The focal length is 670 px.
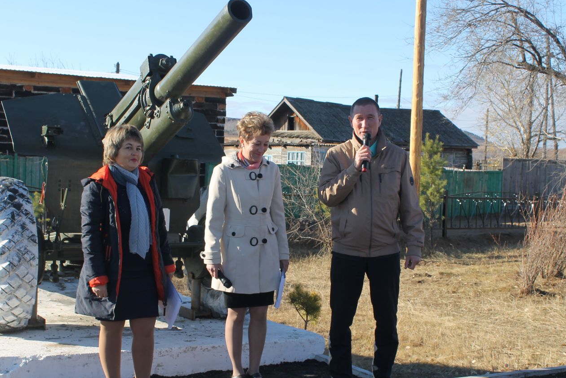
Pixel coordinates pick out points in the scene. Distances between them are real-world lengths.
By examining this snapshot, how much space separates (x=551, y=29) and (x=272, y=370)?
13.5 metres

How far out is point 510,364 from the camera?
580cm

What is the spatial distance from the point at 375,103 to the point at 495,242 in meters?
14.0

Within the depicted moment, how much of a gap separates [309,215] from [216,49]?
1042 cm

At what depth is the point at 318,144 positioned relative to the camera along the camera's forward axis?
29.0 m

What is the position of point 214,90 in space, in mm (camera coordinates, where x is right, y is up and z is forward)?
(-1799, 2582, 17671)

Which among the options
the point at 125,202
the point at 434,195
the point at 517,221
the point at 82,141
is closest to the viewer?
the point at 125,202

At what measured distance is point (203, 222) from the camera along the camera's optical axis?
211 inches

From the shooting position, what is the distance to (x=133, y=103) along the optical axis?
202 inches

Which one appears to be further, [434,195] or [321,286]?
[434,195]

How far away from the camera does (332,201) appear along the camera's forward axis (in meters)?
4.00

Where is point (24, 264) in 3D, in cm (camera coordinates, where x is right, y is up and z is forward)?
(-169, -49, 433)

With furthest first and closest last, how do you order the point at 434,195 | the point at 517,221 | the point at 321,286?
1. the point at 517,221
2. the point at 434,195
3. the point at 321,286

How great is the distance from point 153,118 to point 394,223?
2.02 m

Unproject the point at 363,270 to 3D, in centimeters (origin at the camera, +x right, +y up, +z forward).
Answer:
(48, -49, 403)

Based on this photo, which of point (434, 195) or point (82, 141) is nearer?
point (82, 141)

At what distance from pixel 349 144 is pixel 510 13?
13.1m

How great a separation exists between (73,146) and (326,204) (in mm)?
2327

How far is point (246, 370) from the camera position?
456 centimetres

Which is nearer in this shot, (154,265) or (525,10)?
(154,265)

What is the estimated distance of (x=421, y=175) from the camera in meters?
14.8

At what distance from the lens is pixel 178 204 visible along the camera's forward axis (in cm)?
569

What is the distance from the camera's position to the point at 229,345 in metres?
3.90
